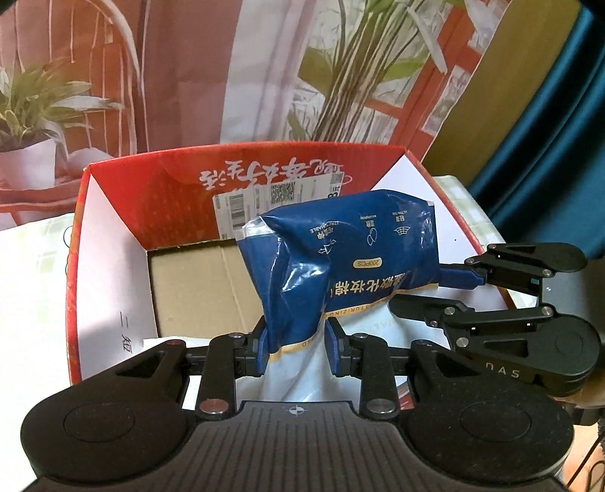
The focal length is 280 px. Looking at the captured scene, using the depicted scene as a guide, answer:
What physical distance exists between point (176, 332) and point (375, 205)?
198 mm

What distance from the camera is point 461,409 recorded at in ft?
0.169

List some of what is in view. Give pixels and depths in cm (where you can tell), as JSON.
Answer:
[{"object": "printed plant backdrop", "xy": [189, 76], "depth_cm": 28.1}, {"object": "open red cardboard box", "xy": [246, 159], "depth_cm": 21.7}, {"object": "soft pack", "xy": [340, 265], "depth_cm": 14.6}, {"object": "brown cardboard floor", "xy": [197, 288], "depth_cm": 26.2}, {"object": "teal curtain", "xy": [548, 133]}]

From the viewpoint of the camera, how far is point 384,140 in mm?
443

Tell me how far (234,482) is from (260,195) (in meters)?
0.238

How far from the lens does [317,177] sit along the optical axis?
26.3cm

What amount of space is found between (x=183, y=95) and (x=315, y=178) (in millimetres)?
216

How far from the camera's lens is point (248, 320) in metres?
0.257

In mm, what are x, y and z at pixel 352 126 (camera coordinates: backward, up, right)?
(-410, 205, 90)

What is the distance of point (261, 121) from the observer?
0.373 meters

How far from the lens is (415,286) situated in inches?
7.07

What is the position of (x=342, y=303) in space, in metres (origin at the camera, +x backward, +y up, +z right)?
(-0.157, -0.027, 0.026)

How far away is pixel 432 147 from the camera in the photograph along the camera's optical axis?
49.3cm

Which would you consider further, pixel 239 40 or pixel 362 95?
pixel 362 95

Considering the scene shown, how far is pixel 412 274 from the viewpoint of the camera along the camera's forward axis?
0.170 meters

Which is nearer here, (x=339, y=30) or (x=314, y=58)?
(x=339, y=30)

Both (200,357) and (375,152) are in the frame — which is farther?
(375,152)

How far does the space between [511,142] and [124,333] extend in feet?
2.611
